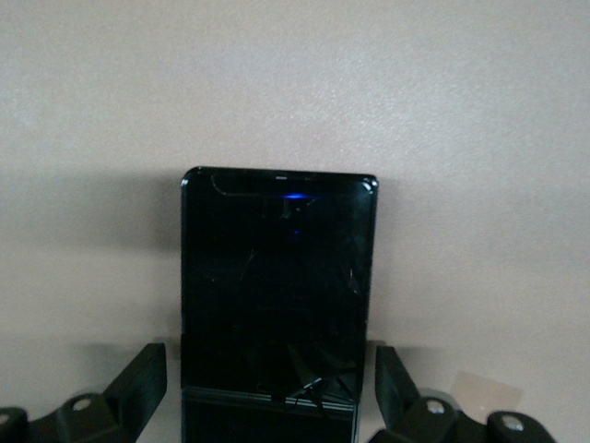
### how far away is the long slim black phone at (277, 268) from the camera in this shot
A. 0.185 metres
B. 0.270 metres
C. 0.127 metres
C

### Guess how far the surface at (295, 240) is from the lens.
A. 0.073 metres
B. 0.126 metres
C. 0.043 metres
B

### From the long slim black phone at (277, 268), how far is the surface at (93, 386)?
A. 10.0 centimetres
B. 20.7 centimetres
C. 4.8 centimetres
A

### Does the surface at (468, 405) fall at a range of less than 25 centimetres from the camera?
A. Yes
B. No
A

